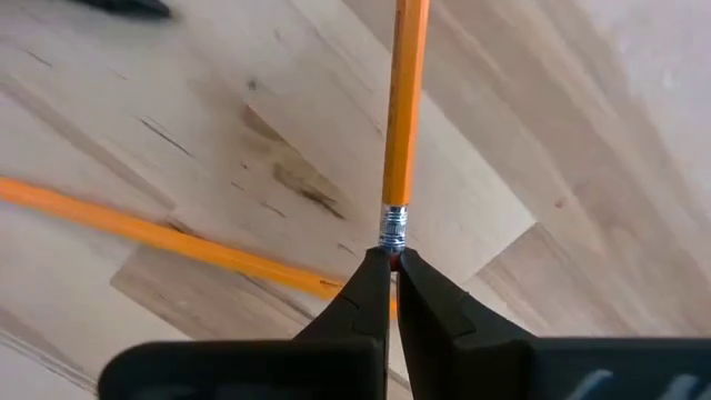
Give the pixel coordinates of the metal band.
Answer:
(394, 223)

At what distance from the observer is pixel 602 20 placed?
11.5cm

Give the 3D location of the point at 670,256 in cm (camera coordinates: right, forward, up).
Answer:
(12.6, 14.6, -2.3)

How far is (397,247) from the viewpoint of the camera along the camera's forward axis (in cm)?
10.3

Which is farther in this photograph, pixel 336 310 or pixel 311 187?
pixel 311 187

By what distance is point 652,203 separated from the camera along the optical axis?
13.7 centimetres

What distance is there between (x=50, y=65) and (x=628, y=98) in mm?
187

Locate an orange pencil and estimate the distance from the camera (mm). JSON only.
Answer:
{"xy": [402, 101], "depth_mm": 101}

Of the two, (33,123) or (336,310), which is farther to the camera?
(33,123)

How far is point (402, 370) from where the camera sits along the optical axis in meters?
0.156

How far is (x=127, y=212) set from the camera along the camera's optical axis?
124 millimetres

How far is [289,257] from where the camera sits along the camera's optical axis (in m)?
0.134

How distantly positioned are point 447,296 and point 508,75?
3.20 inches

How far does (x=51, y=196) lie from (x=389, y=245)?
0.114m

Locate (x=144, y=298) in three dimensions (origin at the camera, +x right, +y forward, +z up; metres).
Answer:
(-0.083, 0.135, -0.037)

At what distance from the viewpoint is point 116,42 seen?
0.107 metres

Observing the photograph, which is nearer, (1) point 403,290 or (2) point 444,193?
(1) point 403,290

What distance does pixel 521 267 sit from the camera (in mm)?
143

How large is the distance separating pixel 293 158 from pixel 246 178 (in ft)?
0.059
